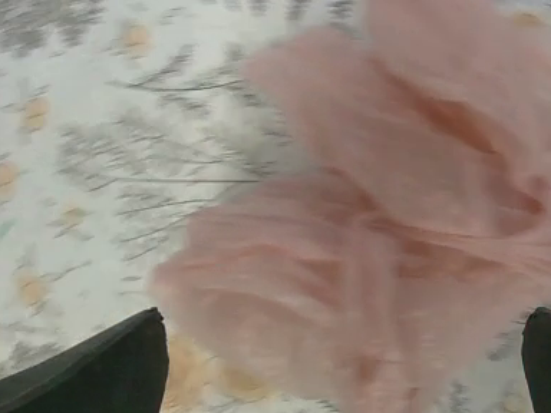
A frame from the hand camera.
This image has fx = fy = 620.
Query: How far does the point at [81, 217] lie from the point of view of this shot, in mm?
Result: 313
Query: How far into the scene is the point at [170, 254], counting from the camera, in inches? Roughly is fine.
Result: 12
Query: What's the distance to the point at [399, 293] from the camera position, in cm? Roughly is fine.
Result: 19
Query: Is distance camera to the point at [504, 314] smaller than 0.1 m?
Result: No
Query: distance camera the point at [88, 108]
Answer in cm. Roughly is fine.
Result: 32
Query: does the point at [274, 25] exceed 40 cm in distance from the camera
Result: No
